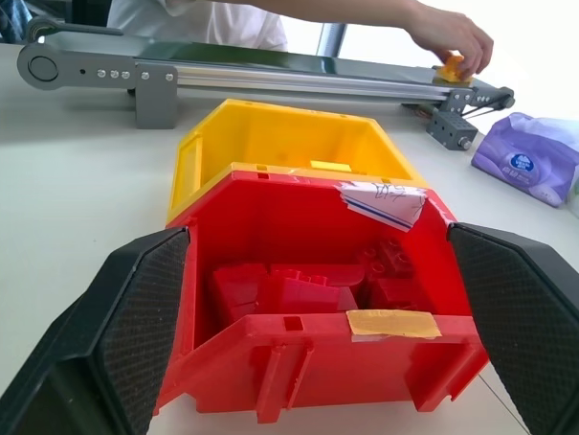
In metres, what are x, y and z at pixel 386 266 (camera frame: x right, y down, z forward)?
(0.068, 0.034, 0.265)

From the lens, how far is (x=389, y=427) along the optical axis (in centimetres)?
20.1

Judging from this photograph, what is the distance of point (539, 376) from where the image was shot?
2.65 inches

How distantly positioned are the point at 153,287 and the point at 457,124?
0.60 metres

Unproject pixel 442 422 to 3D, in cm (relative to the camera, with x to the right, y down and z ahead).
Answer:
(8.4, 11.2, 20.6)

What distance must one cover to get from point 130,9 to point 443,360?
785mm

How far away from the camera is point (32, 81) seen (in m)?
0.35

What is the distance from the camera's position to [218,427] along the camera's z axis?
18.0 cm

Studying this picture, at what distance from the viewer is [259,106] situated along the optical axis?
0.33 meters

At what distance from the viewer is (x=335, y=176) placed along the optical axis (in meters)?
0.25

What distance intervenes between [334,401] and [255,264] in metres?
0.09

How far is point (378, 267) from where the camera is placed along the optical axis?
0.27 meters

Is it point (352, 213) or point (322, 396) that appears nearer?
point (322, 396)

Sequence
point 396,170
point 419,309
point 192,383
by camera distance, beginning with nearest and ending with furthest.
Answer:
point 192,383
point 419,309
point 396,170

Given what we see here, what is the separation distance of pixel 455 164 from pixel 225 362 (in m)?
0.48

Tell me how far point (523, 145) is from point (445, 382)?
1.384ft

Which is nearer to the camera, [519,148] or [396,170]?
[396,170]

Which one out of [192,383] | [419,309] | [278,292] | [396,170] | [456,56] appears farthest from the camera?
[456,56]

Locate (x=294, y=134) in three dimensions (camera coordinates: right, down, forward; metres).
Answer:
(0.004, -0.076, 0.346)

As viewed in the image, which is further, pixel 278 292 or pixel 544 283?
pixel 278 292

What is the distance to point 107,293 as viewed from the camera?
6.4 cm

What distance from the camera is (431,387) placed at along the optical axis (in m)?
0.20

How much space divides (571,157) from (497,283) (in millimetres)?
515
